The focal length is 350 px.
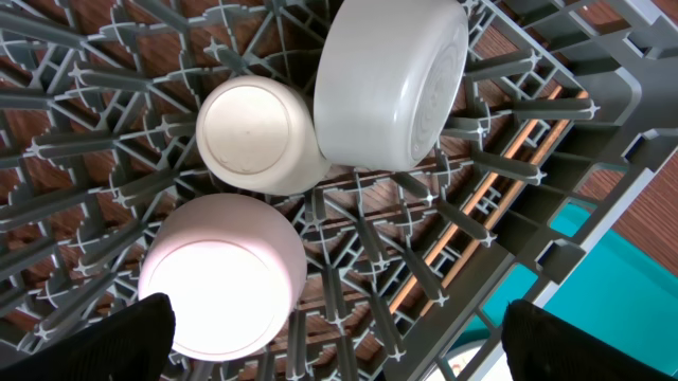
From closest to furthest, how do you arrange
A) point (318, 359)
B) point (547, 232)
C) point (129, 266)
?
point (547, 232) → point (129, 266) → point (318, 359)

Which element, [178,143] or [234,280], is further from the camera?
[178,143]

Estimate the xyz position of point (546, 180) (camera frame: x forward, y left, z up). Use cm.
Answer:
(29.6, -17.8, 0.9)

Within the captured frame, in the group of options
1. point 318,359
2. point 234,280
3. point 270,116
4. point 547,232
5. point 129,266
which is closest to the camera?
point 270,116

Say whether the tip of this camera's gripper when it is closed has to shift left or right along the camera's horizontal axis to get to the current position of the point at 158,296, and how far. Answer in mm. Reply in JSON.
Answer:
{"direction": "left", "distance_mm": 46}

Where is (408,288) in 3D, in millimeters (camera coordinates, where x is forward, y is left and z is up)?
(302, -60, -86)

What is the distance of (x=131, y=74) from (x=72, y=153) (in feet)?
0.231

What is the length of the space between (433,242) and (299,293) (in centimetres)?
12.7

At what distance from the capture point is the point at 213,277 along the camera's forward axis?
213 millimetres

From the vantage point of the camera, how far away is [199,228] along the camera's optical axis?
0.695 feet

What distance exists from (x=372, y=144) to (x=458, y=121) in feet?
0.323

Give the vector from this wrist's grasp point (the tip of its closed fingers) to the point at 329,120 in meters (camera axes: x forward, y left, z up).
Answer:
(0.083, 0.004, 0.070)

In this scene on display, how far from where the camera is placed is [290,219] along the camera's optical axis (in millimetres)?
297

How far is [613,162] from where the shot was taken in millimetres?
244

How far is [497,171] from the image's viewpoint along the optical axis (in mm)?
275

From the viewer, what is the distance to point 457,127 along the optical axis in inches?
9.77

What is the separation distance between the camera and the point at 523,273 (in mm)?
344

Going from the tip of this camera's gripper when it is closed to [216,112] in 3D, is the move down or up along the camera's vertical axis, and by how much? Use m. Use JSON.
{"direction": "up", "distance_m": 0.073}

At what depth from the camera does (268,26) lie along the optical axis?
26.4cm

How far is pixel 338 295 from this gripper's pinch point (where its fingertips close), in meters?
0.185

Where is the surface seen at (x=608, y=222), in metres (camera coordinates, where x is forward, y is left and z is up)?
(0.227, -0.179, -0.021)

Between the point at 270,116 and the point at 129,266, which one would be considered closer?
the point at 270,116

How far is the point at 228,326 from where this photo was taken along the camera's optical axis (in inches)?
8.76

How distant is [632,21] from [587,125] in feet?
0.313

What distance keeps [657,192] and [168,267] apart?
0.445m

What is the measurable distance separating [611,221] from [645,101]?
0.096 metres

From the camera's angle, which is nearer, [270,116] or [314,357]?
[270,116]
